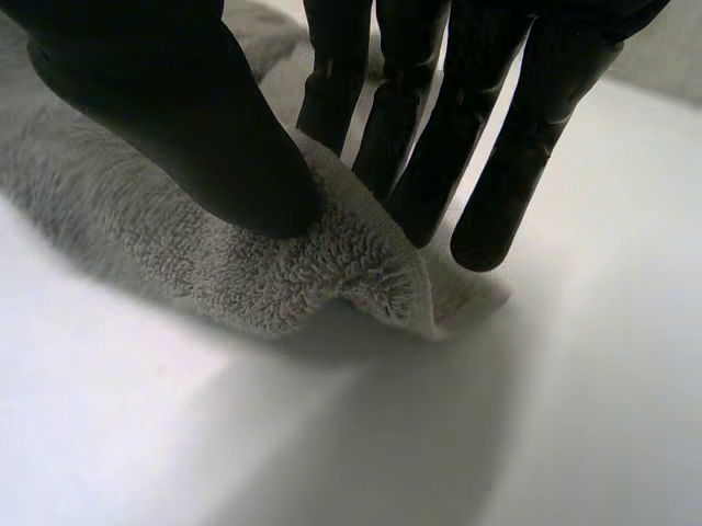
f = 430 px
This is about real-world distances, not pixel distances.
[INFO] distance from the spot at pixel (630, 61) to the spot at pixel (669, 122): 5.0 in
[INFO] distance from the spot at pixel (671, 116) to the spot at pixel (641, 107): 1.4 in
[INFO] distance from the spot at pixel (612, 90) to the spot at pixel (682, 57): 3.5 in
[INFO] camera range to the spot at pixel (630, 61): 22.2 in
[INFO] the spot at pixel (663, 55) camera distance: 21.3 in
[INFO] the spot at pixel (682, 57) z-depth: 20.9 in
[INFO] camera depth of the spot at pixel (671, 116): 19.8 in
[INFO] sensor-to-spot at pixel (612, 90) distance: 21.3 in
